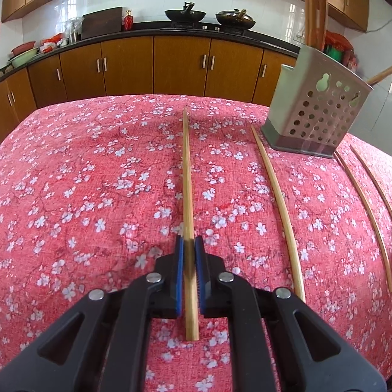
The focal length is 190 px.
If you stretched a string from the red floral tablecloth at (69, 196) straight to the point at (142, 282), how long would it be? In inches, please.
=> 4.9
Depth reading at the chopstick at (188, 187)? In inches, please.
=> 6.4
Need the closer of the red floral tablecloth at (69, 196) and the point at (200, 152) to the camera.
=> red floral tablecloth at (69, 196)
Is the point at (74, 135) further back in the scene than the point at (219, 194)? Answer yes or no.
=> Yes.
